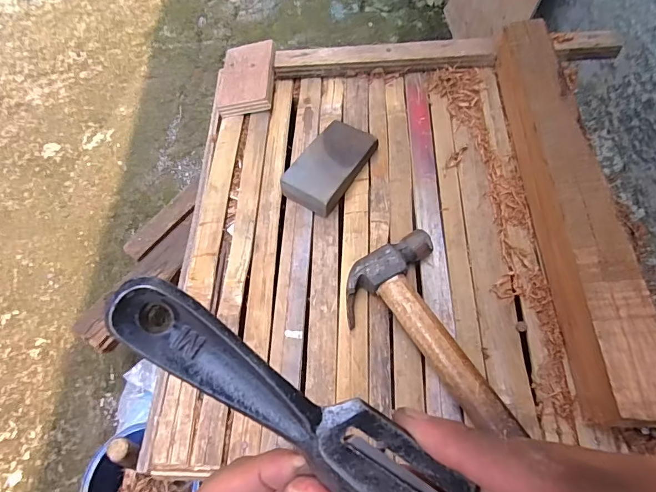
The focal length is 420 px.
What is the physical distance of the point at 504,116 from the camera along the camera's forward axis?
0.422m

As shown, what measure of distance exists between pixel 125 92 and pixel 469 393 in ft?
3.701

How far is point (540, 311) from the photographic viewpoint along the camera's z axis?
32.7 cm

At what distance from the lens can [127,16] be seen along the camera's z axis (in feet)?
4.034

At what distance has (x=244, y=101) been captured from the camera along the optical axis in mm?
432

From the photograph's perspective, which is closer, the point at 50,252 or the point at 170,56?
the point at 50,252

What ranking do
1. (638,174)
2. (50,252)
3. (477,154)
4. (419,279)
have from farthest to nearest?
(50,252)
(638,174)
(477,154)
(419,279)

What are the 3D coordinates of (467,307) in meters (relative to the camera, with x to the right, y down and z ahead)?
(0.111, 0.050, 0.337)

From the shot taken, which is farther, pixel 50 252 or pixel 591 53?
pixel 50 252

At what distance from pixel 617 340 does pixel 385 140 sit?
0.262 metres

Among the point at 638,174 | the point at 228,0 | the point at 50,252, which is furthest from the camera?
the point at 228,0

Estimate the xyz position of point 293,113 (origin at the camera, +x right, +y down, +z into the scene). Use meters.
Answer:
(-0.038, -0.143, 0.456)

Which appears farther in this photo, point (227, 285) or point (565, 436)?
point (227, 285)

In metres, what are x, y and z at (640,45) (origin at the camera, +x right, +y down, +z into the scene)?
(0.445, -0.285, 0.601)

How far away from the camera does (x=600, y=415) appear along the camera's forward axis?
263 mm

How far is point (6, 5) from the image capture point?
4.250 ft

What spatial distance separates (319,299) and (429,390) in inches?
4.37

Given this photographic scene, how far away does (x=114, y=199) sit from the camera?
925mm

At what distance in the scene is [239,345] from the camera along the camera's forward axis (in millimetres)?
131

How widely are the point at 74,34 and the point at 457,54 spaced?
1223 millimetres

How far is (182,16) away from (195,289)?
115.2 cm

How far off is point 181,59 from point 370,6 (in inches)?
21.07

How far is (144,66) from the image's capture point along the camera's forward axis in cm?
112.5
